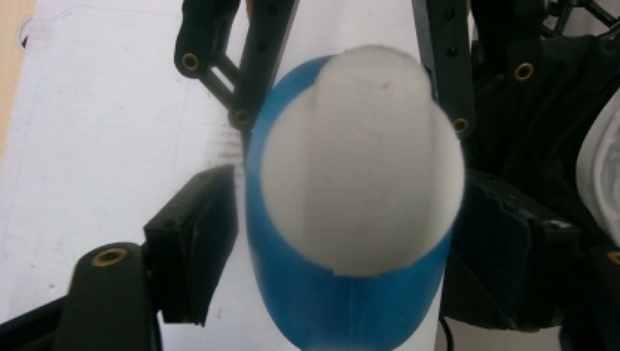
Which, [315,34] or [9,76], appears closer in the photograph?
[315,34]

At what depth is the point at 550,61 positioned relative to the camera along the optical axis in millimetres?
428

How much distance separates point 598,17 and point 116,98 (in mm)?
1211

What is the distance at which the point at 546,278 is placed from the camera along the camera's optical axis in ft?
0.222

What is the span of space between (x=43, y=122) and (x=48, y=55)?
0.080 metres

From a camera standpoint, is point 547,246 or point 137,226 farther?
point 137,226

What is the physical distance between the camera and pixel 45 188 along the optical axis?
358mm

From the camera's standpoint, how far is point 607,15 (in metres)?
0.887

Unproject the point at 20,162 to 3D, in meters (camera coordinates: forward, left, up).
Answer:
(0.363, 0.329, 0.014)

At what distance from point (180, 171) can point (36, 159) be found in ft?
0.558

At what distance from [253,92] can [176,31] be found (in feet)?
1.075

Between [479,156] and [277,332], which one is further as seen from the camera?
[479,156]

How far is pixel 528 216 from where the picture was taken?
6.9 centimetres

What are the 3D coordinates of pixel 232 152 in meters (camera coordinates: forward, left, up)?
(0.349, 0.083, 0.025)

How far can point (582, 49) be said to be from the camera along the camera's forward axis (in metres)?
0.428

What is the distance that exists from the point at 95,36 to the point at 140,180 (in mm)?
180

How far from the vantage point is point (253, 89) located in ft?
0.335

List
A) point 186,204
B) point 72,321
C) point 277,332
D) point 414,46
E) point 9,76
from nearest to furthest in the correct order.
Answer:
1. point 72,321
2. point 186,204
3. point 277,332
4. point 414,46
5. point 9,76

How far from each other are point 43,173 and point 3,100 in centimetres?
10.7

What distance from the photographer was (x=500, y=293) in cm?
7.8

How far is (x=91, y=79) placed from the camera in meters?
0.368

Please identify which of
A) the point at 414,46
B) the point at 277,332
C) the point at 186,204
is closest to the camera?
the point at 186,204

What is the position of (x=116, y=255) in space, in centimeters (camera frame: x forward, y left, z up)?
(6.9, 4.1, -1.7)
